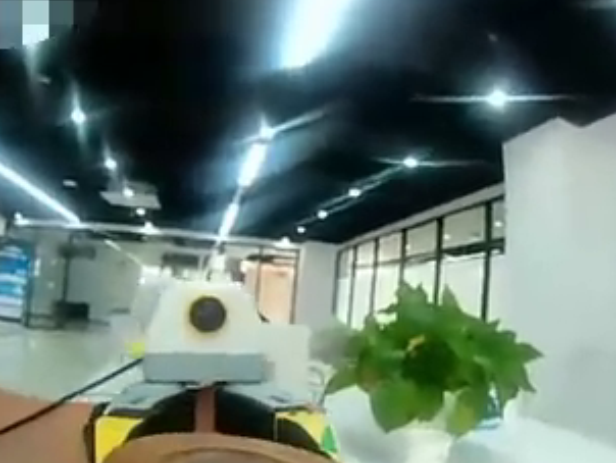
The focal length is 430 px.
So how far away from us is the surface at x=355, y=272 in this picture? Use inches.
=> 241.9 inches or so.
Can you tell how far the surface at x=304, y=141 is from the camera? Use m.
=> About 4.175 meters.
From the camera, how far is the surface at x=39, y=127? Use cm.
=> 363.6 centimeters, roughly.
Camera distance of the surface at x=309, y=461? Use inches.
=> Around 4.6 inches.
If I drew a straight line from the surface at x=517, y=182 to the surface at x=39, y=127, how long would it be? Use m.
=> About 4.387 meters, straight-line.
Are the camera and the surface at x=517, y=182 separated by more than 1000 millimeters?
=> Yes
